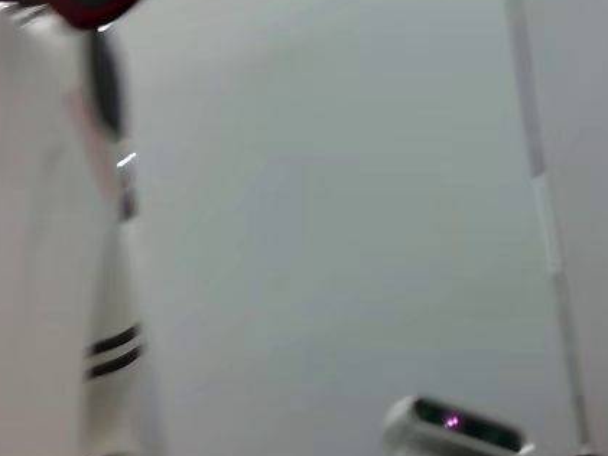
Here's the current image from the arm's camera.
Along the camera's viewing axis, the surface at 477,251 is 80 cm out.
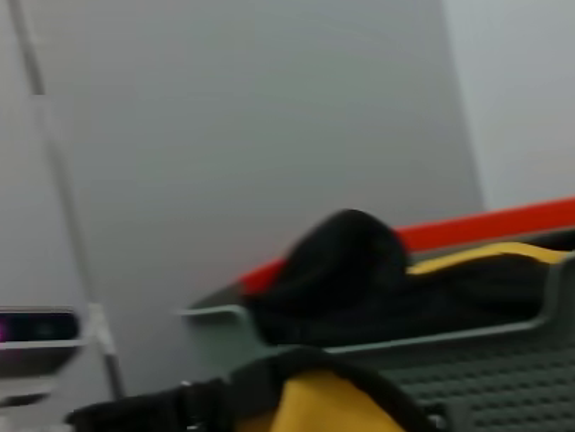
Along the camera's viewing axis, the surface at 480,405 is 51 cm out.
